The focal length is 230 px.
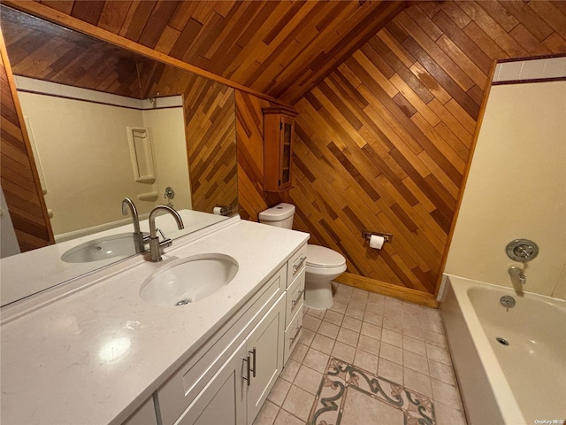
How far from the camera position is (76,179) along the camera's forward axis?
878 mm

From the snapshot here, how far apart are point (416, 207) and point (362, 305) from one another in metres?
0.98

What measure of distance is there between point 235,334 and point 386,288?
6.00 ft

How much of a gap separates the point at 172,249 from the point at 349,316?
5.03 ft

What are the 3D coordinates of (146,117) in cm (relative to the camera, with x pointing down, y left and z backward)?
(-44, 64, -109)

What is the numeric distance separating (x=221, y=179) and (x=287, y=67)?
889mm

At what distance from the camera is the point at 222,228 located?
5.08 feet

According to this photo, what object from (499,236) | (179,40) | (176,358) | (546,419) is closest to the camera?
(176,358)

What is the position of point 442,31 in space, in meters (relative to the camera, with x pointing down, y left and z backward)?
(-1.30, -1.15, -1.68)

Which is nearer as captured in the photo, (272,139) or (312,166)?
(272,139)

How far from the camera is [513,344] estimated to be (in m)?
1.64

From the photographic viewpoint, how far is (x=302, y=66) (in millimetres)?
1691

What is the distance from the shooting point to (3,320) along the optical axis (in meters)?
0.69

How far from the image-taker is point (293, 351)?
1611 millimetres

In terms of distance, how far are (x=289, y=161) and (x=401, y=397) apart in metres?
1.88

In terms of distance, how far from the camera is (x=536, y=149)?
157 cm

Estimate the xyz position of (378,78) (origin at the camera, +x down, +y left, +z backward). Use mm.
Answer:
(-1087, -778, -1897)

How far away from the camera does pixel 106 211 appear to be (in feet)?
3.18

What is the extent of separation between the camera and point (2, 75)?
67 centimetres

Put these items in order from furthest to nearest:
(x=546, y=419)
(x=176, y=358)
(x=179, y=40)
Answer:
1. (x=546, y=419)
2. (x=179, y=40)
3. (x=176, y=358)

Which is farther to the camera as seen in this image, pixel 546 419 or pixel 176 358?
pixel 546 419

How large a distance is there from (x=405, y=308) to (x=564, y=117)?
67.7 inches

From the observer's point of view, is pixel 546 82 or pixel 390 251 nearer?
pixel 546 82
